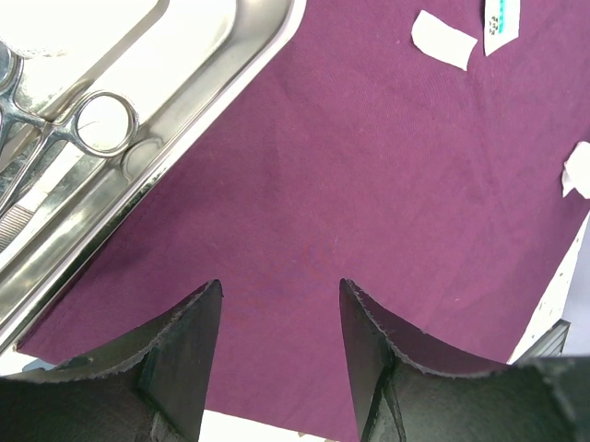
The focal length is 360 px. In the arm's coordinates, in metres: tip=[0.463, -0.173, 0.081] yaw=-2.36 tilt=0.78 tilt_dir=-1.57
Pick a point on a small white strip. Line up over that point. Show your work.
Small white strip: pixel (439, 40)
Going straight down, the gripper lands at: (218, 239)
Gap right in the picture ≈ 0.176 m
Gap up in the picture ≈ 0.117 m
Picture right, in the arm's axes = (cos(yaw), sin(yaw)) = (cos(-2.36), sin(-2.36)) = (-0.710, -0.704)
Picture up, in the arm's axes = (-sin(yaw), cos(yaw)) = (0.704, -0.710)
Move = gap right * picture right + gap up * picture up = 0.176 * (-0.710, -0.704) + 0.117 * (0.704, -0.710) = (-0.043, -0.207) m
Goal = tip + move = (0.463, -0.173) + (-0.043, -0.207) = (0.420, -0.380) m
Length of the move = sqrt((-0.043)^2 + (-0.207)^2) = 0.211 m
Lined up already (within 0.02 m)? 0.211 >= 0.02, so no
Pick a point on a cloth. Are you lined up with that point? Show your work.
Cloth: pixel (385, 168)
Going straight down, the gripper lands at: (218, 239)
Gap right in the picture ≈ 0.134 m
Gap up in the picture ≈ 0.027 m
Picture right, in the arm's axes = (cos(yaw), sin(yaw)) = (cos(-2.36), sin(-2.36)) = (-0.710, -0.704)
Picture up, in the arm's axes = (-sin(yaw), cos(yaw)) = (0.704, -0.710)
Move = gap right * picture right + gap up * picture up = 0.134 * (-0.710, -0.704) + 0.027 * (0.704, -0.710) = (-0.076, -0.114) m
Goal = tip + move = (0.463, -0.173) + (-0.076, -0.114) = (0.387, -0.287) m
Length of the move = sqrt((-0.076)^2 + (-0.114)^2) = 0.137 m
Lined up (within 0.02 m)? 0.137 >= 0.02, so no
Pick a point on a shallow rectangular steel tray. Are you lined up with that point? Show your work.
Shallow rectangular steel tray: pixel (181, 57)
Going straight down, the gripper lands at: (218, 239)
Gap right in the picture ≈ -0.012 m
Gap up in the picture ≈ 0.090 m
Picture right, in the arm's axes = (cos(yaw), sin(yaw)) = (cos(-2.36), sin(-2.36)) = (-0.710, -0.704)
Picture up, in the arm's axes = (-sin(yaw), cos(yaw)) = (0.704, -0.710)
Move = gap right * picture right + gap up * picture up = -0.012 * (-0.710, -0.704) + 0.090 * (0.704, -0.710) = (0.072, -0.055) m
Goal = tip + move = (0.463, -0.173) + (0.072, -0.055) = (0.535, -0.228) m
Length of the move = sqrt(0.072^2 + (-0.055)^2) = 0.091 m
Lined up (within 0.02 m)? 0.091 >= 0.02, so no
